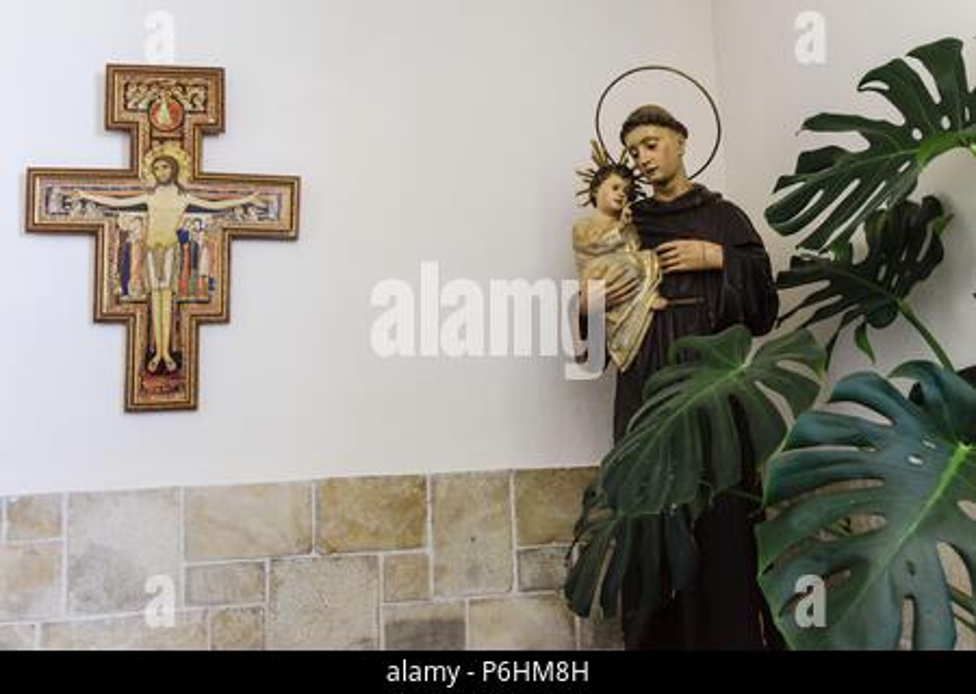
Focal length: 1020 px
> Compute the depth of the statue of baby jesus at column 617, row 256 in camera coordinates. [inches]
roughly 70.4 inches
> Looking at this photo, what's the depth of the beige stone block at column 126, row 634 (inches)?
roughly 72.0 inches
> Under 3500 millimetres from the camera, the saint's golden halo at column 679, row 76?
yep
